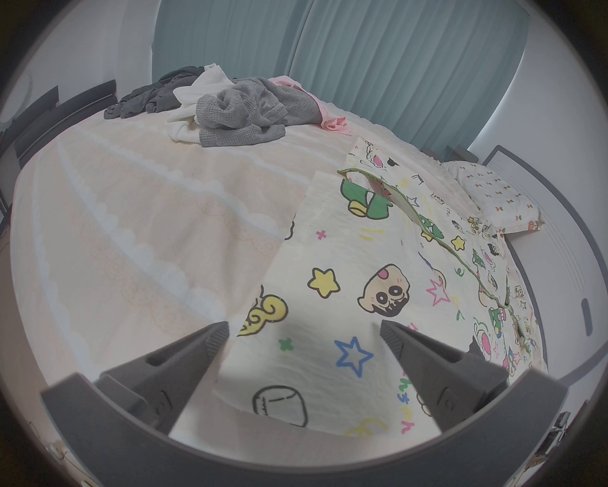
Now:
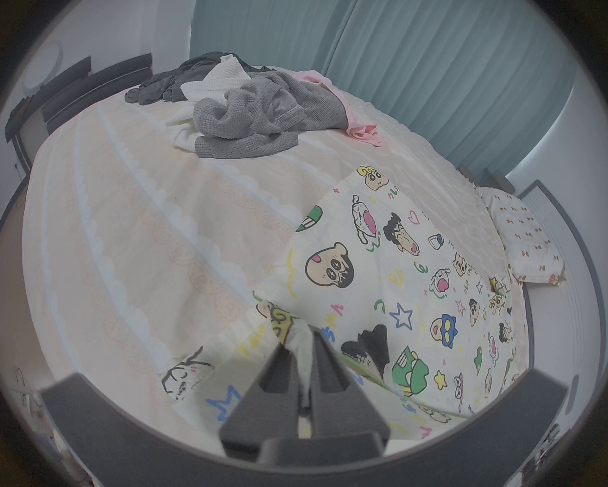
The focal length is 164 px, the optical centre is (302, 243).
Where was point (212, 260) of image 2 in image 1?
[242, 212]
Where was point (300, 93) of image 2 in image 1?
[278, 94]
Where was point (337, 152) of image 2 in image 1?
[319, 139]
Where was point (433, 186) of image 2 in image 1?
[403, 162]
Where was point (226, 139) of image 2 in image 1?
[229, 128]
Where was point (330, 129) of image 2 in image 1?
[307, 124]
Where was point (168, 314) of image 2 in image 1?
[207, 261]
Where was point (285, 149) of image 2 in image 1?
[276, 138]
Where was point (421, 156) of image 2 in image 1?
[387, 142]
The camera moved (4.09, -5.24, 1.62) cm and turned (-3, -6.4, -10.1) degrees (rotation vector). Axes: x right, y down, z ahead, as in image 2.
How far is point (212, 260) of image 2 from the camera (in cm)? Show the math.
Same point in image 1: (242, 212)
Lens distortion: too large to triangulate
Depth ≈ 11.8 cm
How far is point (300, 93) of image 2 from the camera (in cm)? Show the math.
Same point in image 1: (278, 94)
Lens distortion: too large to triangulate
Depth ≈ 24.0 cm
